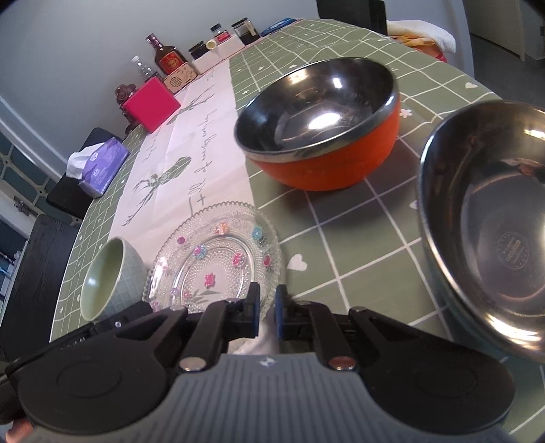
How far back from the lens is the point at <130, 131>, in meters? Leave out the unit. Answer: 0.851
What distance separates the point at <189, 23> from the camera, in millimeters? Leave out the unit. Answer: 679
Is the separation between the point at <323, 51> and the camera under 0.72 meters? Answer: yes
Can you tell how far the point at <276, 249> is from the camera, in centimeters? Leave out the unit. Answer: 17.4
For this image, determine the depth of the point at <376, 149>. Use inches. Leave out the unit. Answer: 5.6
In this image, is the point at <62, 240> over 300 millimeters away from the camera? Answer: yes
